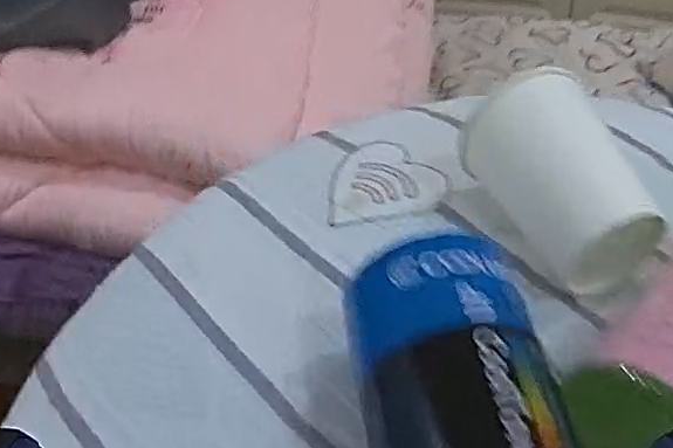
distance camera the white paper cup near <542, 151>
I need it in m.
The camera is 0.299m from the white paper cup near <542, 151>.
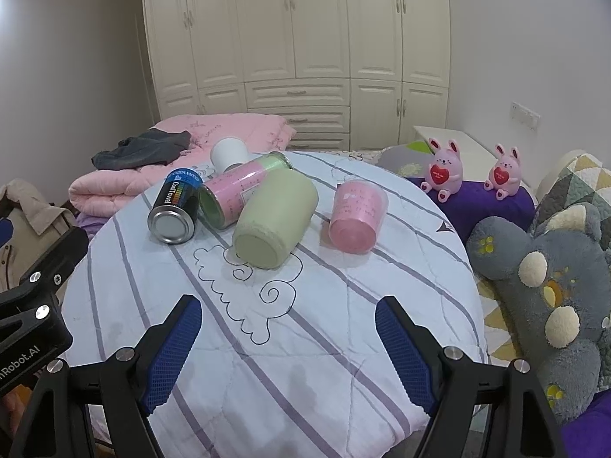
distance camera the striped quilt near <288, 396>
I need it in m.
The camera is 0.176m from the striped quilt near <288, 396>.
